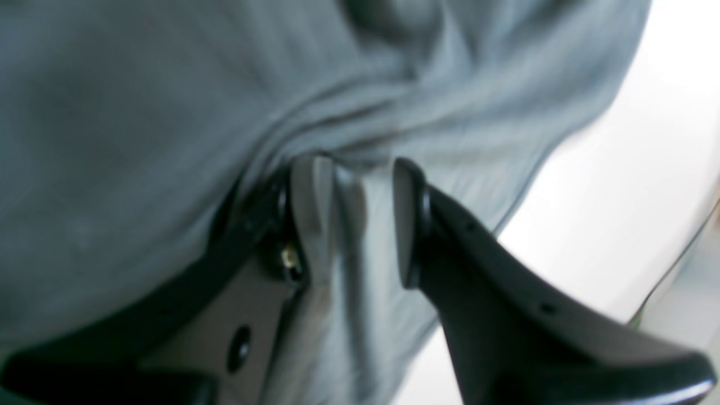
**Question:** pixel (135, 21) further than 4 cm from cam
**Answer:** Yes

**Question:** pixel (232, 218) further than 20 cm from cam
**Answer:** No

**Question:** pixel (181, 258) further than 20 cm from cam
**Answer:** No

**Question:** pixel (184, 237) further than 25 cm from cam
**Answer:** No

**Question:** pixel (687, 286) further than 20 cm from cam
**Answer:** Yes

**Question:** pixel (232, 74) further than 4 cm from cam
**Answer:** Yes

